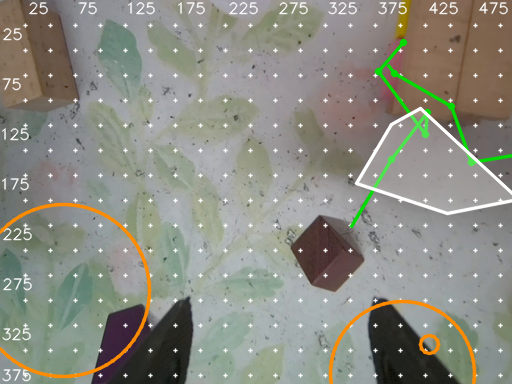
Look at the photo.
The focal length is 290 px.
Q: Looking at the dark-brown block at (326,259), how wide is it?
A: 1.3 inches
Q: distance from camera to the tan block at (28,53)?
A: 7.0 inches
